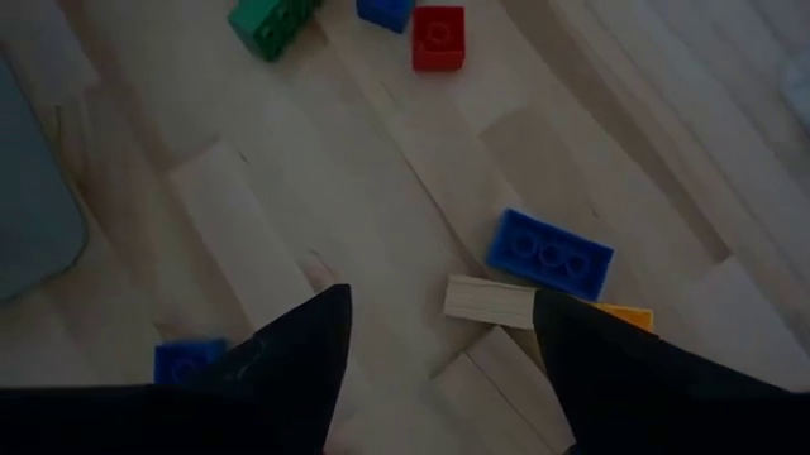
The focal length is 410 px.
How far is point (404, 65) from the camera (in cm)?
27.0
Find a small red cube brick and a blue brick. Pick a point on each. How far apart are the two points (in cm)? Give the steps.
Small red cube brick: pixel (439, 51), depth ≈ 24.9 cm
Blue brick: pixel (538, 252), depth ≈ 23.6 cm
Gap in the image plane ≈ 13.4 cm
Depth gap = 24.9 - 23.6 = 1.3 cm
Total distance = √(gap in the image plane² + depth gap²) = √(13.4² + 1.3²) = 13.5 cm
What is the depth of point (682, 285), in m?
0.253
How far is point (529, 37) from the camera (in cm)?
27.3
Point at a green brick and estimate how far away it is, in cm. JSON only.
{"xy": [266, 20], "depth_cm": 24.0}
